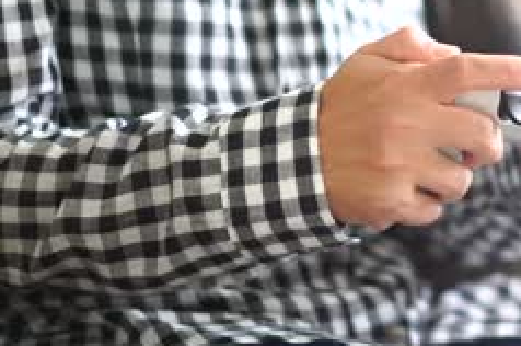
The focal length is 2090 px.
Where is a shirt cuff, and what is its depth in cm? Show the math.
Position in the image: (279, 178)
Edges: (265, 101), (292, 252)
Apparent span = √((292 − 265)² + (252 − 101)²) = 153 px
Real span ≈ 10.0 cm
Depth = focal length × real span / apparent span = 2090 × 10.0 / 153 = 136.6 cm
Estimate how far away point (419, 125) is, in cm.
133.7
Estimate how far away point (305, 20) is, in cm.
158.5
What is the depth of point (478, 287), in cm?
169.4
